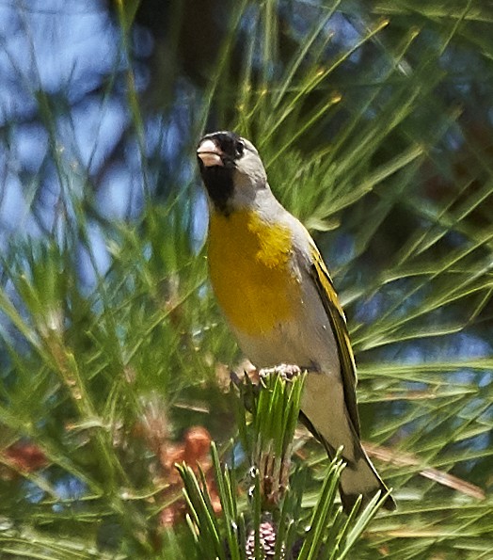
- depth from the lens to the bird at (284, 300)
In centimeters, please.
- ~45.7 centimeters
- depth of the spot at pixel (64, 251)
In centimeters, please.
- ~35.7 centimeters
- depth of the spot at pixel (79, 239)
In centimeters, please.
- ~36.7 centimeters
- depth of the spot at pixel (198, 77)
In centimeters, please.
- ~53.1 centimeters
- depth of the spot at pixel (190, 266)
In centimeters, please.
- ~37.1 centimeters
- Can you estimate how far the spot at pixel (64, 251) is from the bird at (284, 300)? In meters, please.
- ~0.112 meters
